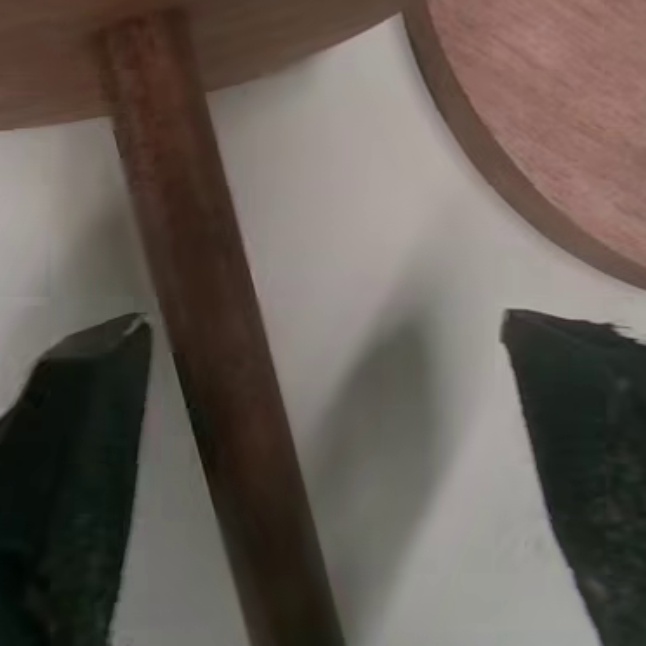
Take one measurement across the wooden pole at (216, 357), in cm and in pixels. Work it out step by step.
Actual size ≈ 1.2 cm
Edge pixels: (176, 368), (267, 345)
Size in pixels = √((267 - 176)² + (368 - 345)²) = 94 px
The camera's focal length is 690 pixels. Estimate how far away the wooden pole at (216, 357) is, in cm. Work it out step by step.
Depth = focal length × actual size / size in pixels = 690 × 1.2 / 94 = 8.8 cm
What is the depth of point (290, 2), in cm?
9.3
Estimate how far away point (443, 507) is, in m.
0.126
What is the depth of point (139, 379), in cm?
10.2
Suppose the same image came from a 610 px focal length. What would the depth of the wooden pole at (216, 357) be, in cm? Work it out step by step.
Depth = focal length × actual size / size in pixels = 610 × 1.2 / 94 = 7.8 cm
